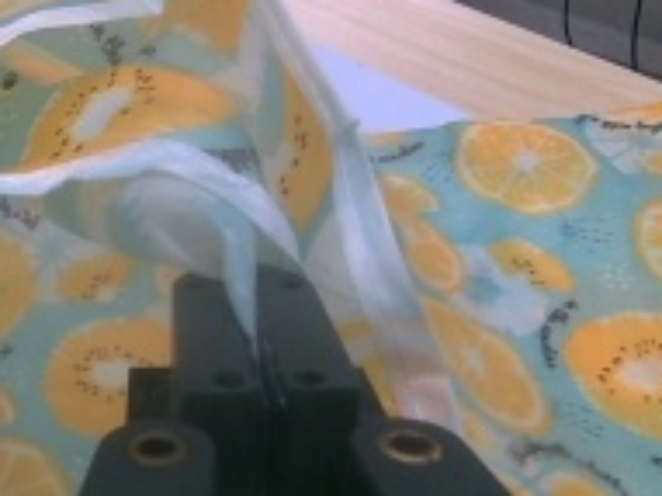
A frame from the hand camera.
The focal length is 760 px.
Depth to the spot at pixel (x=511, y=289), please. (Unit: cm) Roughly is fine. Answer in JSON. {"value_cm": 28}
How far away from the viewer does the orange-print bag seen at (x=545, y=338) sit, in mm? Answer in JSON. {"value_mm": 268}
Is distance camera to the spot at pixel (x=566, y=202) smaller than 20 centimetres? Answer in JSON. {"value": false}
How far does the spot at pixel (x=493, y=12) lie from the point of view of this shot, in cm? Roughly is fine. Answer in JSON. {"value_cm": 159}
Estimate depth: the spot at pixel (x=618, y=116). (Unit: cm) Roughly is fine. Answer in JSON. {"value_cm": 34}
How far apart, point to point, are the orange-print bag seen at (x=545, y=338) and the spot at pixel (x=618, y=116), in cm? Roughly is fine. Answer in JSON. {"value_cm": 12}
